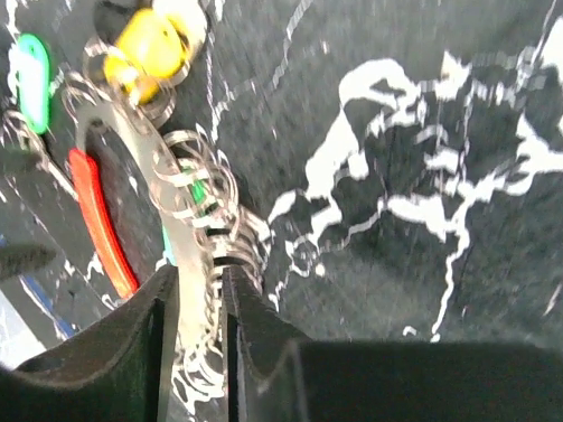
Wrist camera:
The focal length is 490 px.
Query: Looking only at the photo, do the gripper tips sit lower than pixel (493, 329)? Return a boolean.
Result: False
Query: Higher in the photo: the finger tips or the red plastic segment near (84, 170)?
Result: The red plastic segment near (84, 170)
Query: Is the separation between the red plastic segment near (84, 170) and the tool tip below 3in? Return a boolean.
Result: False
